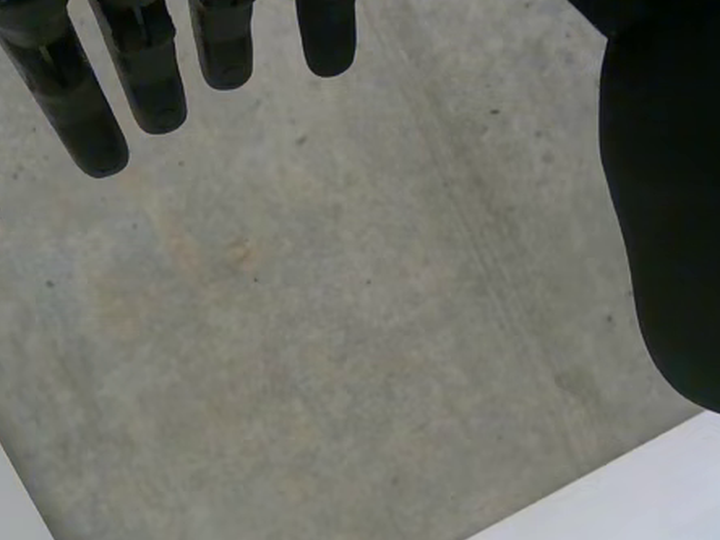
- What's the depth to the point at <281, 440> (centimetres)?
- 69.9 centimetres
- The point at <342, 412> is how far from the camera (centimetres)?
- 70.6 centimetres
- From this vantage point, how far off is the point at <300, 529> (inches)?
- 27.6 inches
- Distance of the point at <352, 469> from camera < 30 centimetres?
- No
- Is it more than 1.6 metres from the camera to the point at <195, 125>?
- No
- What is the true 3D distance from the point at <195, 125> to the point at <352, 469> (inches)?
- 16.4 inches
